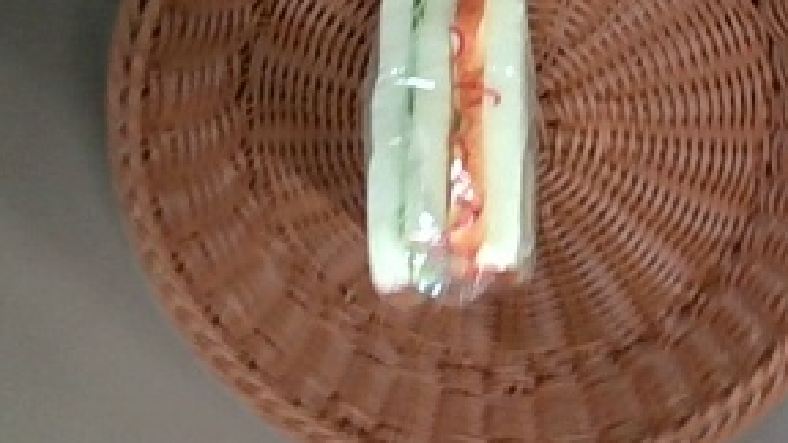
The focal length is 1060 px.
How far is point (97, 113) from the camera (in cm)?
45.1
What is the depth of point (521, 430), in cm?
43.4
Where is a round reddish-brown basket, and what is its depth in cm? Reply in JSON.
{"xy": [740, 58], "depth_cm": 42.2}
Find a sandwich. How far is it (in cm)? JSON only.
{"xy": [447, 102], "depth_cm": 35.2}
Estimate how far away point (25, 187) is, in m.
0.46
